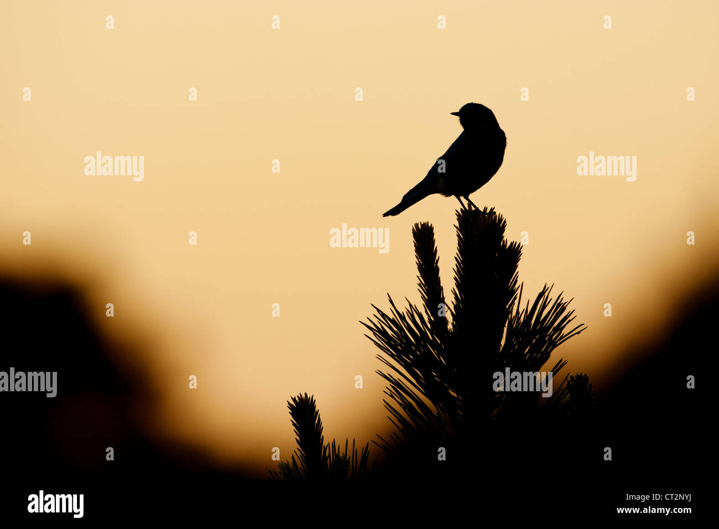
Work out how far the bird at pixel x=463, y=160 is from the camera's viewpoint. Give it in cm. Approx. 64.8 centimetres
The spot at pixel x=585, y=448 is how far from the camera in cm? Approx. 30.8 centimetres
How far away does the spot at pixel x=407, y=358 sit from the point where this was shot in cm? Approx. 33.2 centimetres
